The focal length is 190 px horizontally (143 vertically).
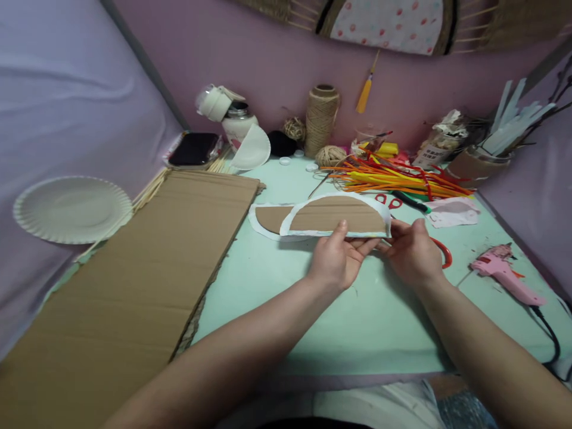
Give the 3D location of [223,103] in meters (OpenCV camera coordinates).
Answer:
(-0.118, -0.288, 0.389)

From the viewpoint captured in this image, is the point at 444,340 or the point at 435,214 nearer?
the point at 444,340

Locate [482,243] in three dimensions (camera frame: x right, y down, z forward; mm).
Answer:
(402, 80, 328)

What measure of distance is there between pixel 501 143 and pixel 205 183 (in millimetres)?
582

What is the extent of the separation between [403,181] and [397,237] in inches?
8.00

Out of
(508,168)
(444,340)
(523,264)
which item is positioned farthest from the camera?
(508,168)

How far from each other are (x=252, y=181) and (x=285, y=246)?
197mm

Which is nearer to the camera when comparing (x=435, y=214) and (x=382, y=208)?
(x=382, y=208)

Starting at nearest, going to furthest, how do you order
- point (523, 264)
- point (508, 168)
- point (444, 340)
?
point (444, 340) < point (523, 264) < point (508, 168)

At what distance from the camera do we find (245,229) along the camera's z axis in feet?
1.227

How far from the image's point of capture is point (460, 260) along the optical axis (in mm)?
305

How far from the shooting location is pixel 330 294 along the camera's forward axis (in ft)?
0.758

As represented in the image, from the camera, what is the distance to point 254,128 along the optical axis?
0.435m

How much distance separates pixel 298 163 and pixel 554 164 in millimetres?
505

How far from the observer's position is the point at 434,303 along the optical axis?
221mm

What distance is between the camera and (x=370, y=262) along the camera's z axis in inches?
12.60

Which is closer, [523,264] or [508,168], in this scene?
[523,264]

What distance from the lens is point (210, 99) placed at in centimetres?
38.4

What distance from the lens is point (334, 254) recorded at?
0.241 metres

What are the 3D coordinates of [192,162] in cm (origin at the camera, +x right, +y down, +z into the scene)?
(-22.5, -17.2, 50.6)

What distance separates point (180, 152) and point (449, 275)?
681mm

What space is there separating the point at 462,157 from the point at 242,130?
49.4 centimetres

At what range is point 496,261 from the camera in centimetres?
28.2
